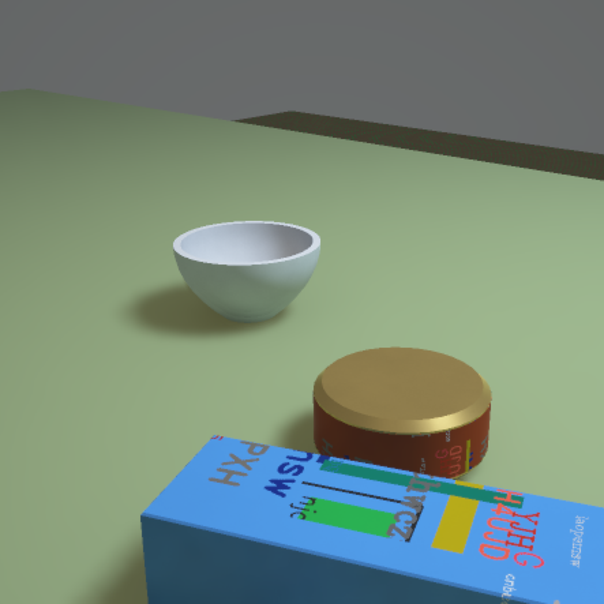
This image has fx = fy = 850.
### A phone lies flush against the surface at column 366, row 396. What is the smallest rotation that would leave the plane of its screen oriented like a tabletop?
Around 0 deg

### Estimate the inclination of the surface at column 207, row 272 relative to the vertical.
Around 8 deg

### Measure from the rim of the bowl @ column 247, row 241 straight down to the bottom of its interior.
Around 4.3 centimetres

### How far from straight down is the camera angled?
Around 69 deg

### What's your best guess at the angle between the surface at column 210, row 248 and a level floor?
Around 72 deg

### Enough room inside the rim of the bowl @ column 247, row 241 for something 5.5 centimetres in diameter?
Yes

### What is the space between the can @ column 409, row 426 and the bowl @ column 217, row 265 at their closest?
Around 10.5 centimetres

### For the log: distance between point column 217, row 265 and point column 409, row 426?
Around 19.7 centimetres

